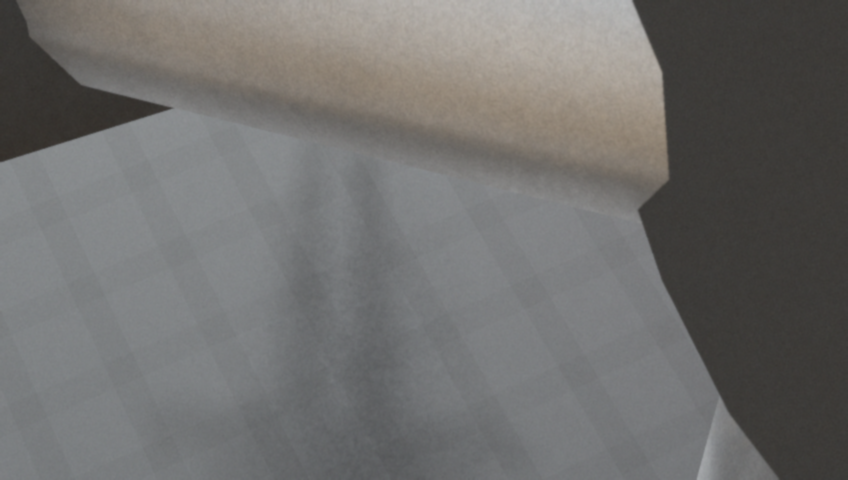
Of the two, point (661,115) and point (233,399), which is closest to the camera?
point (661,115)

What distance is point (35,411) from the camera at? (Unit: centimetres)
67

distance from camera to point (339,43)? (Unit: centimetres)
31

